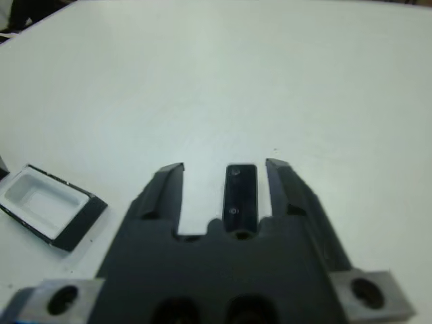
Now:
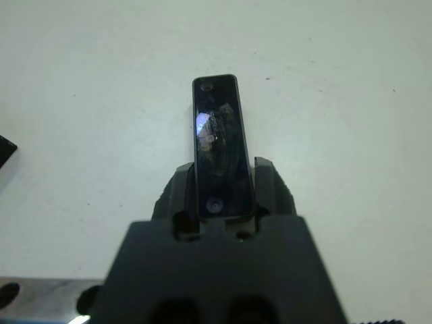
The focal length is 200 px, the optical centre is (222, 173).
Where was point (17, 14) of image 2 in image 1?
[98, 108]
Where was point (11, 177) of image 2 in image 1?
[104, 226]
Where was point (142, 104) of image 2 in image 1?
[188, 173]
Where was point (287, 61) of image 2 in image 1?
[289, 136]
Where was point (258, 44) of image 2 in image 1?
[267, 124]
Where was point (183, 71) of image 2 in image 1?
[214, 148]
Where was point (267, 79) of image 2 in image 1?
[274, 150]
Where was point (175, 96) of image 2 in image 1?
[210, 167]
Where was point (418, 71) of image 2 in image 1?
[399, 134]
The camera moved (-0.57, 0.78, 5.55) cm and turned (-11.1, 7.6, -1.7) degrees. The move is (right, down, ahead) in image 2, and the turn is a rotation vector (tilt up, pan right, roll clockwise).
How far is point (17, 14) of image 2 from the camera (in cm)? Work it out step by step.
Same point in image 1: (98, 108)
Lens distortion: too large to triangulate
Depth by eye ≈ 18.5 cm
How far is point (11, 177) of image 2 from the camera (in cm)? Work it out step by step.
Same point in image 1: (104, 226)
Lens distortion: too large to triangulate
Depth by eye ≈ 11.6 cm
